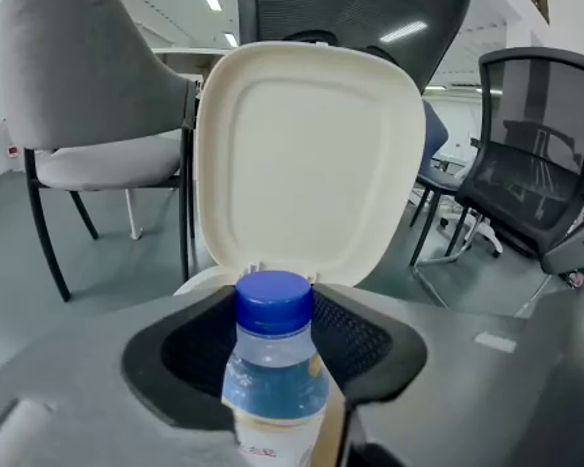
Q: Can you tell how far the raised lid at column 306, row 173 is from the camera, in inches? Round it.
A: 7
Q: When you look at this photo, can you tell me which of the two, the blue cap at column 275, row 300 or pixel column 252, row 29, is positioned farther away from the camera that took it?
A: pixel column 252, row 29
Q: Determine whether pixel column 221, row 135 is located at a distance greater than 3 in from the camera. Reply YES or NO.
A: YES
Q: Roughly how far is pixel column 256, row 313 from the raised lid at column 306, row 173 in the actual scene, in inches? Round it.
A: 5
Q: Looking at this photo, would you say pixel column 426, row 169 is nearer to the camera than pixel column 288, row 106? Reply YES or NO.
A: NO
